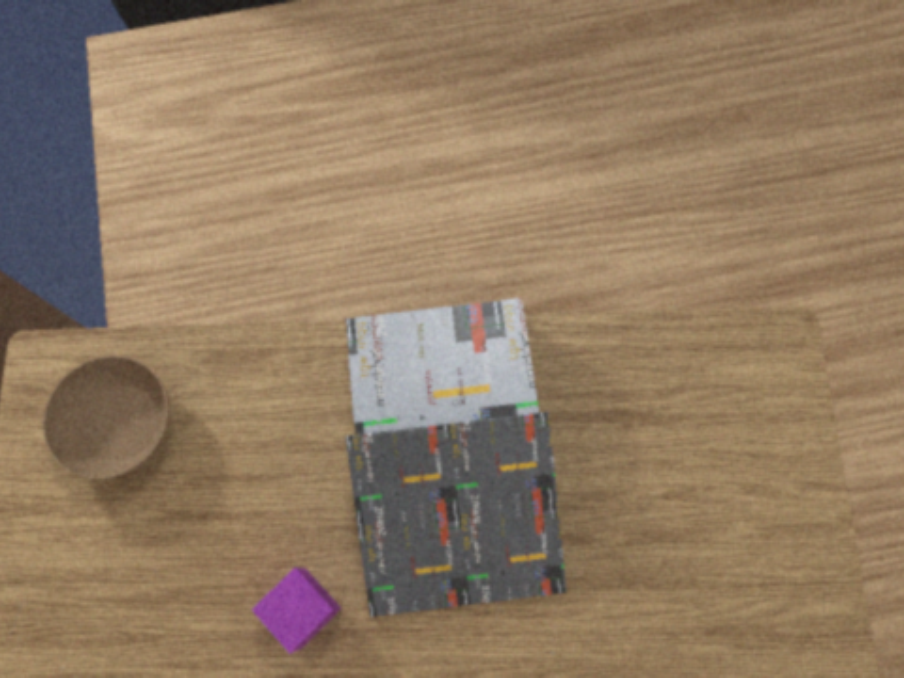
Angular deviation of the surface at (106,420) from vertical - 90°
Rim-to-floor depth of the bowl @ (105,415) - 2.4 cm
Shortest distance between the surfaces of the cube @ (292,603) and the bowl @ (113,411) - 12.1 cm
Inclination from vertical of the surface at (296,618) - 90°
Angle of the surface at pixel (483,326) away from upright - 90°
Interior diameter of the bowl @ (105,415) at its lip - 8.0 cm
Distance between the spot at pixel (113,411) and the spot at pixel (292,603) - 19.0 cm
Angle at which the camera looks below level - 73°
